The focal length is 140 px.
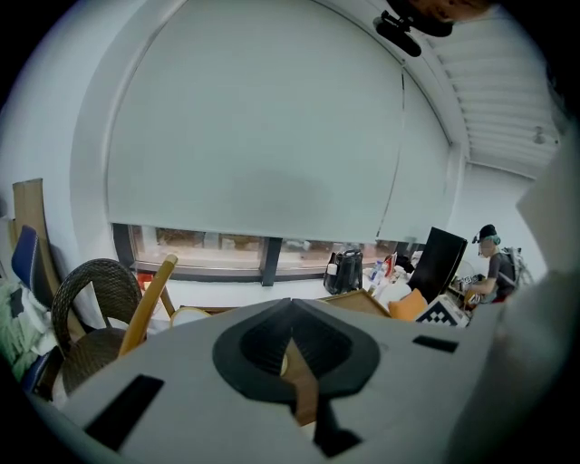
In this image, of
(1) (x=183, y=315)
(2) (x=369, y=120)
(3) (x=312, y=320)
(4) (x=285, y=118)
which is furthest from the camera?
(2) (x=369, y=120)

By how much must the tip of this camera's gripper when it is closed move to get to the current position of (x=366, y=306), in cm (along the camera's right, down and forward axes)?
(27.8, 22.5, 31.9)

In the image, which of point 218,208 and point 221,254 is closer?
point 218,208

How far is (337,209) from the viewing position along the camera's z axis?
0.774 meters

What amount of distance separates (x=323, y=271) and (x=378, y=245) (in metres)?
0.976

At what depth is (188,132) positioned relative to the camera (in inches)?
16.04

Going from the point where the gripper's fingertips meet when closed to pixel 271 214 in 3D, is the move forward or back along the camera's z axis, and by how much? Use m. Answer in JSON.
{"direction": "forward", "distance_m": 0.540}

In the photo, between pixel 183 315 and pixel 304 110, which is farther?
pixel 304 110

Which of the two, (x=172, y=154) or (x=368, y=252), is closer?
(x=172, y=154)

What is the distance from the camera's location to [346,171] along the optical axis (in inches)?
28.02

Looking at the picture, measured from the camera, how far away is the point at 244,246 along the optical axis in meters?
0.948

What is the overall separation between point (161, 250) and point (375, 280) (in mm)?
1774

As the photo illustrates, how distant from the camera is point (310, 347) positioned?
0.082 meters

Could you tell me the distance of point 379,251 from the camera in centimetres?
157.5

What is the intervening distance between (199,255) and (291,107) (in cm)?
104.3

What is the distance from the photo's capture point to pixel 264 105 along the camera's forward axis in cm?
46.5

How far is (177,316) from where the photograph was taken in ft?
0.742

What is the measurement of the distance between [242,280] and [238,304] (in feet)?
0.613

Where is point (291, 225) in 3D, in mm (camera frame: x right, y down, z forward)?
(11, -33, 704)

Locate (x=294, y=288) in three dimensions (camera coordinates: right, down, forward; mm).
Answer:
(39, 387, 884)

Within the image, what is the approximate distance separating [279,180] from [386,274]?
143.9 cm

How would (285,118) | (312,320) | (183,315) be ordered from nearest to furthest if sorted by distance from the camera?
(312,320) < (183,315) < (285,118)

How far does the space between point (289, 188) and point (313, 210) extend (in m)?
0.180

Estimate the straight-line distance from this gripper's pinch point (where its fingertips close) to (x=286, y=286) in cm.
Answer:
83.5

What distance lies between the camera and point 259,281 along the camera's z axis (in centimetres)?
86.4

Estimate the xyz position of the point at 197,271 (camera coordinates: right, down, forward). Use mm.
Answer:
(-574, 249, 743)

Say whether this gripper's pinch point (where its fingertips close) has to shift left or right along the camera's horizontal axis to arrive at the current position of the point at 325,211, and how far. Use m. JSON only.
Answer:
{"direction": "right", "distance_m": 0.198}
